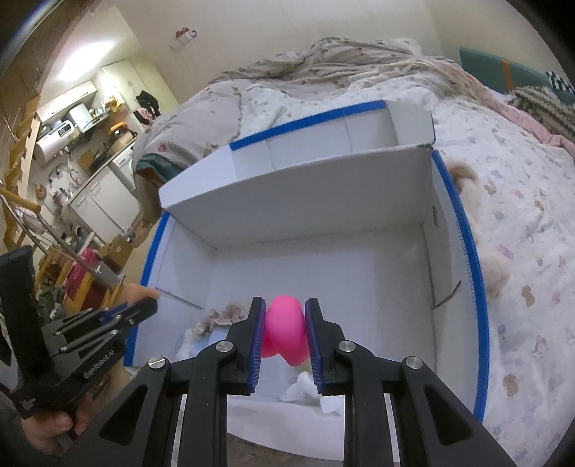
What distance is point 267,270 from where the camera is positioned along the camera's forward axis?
309 millimetres

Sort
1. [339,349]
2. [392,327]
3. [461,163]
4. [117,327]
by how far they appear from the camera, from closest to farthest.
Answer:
[339,349], [117,327], [392,327], [461,163]

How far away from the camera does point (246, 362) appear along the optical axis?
7.2 cm

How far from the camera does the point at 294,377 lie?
223mm

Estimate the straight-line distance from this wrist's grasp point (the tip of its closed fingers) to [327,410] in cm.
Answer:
11.9

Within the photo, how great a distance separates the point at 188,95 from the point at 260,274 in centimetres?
175.5

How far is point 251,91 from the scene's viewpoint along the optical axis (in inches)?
33.19

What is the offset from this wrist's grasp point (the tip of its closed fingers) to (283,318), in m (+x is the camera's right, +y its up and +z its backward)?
(-0.003, 0.001, 0.019)

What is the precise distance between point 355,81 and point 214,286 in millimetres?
1071

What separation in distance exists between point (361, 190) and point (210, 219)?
0.661 ft

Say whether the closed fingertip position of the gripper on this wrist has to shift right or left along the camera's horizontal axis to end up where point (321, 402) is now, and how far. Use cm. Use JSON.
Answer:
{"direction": "right", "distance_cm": 3.2}

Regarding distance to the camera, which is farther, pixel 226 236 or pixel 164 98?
pixel 164 98

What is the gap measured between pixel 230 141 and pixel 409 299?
0.68 m

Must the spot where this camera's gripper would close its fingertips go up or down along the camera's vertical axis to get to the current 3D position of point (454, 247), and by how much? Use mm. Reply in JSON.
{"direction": "up", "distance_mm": 38}

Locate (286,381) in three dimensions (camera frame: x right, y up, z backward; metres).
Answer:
(0.001, -0.153, -0.223)

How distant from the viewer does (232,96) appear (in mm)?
856

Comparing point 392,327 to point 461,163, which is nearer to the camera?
point 392,327

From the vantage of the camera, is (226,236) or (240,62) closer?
(226,236)

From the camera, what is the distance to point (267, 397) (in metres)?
0.22

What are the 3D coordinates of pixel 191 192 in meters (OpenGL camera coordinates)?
(-0.157, 0.094, -0.336)

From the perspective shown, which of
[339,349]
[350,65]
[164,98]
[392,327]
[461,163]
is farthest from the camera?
[164,98]

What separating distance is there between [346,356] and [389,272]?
0.19 meters

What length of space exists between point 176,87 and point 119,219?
165.7 cm

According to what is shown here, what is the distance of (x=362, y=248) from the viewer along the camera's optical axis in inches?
10.41

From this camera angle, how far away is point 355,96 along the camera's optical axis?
68.2cm

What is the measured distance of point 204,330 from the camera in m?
0.25

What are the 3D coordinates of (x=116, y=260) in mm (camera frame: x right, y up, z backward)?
(-1618, -108, -1655)
